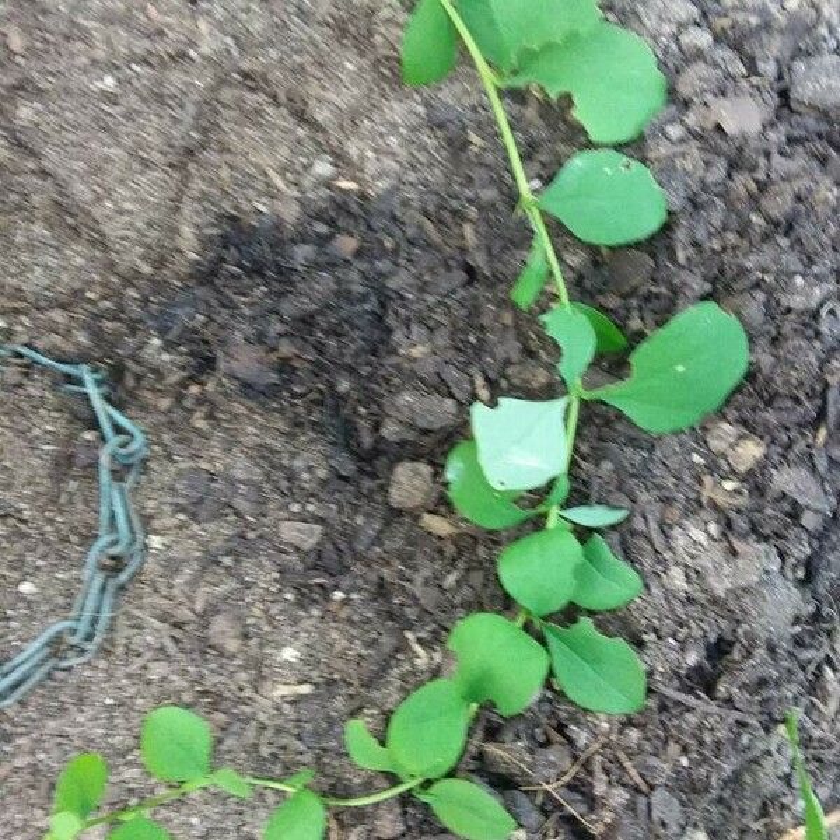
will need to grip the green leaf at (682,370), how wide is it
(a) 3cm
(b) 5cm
(a)
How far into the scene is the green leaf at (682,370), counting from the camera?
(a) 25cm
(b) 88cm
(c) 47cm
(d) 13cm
(c)
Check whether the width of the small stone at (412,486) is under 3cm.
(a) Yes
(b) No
(a)
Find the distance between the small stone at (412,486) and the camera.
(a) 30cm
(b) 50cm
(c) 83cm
(b)
